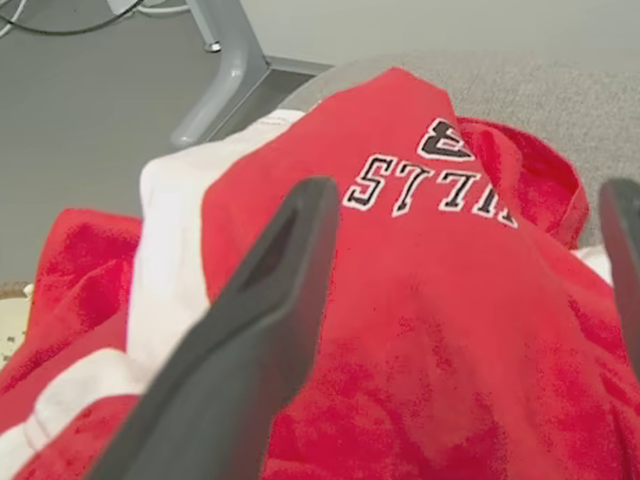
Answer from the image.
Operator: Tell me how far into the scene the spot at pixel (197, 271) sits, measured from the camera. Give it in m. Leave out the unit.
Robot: 0.19
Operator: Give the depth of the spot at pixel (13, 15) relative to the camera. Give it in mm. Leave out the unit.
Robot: 1209
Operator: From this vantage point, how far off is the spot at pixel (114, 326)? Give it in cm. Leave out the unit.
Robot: 22
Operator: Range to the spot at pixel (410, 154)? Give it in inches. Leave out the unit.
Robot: 7
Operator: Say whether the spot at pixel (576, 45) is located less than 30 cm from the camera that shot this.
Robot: No
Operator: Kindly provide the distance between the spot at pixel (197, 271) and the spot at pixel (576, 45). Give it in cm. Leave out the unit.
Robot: 52
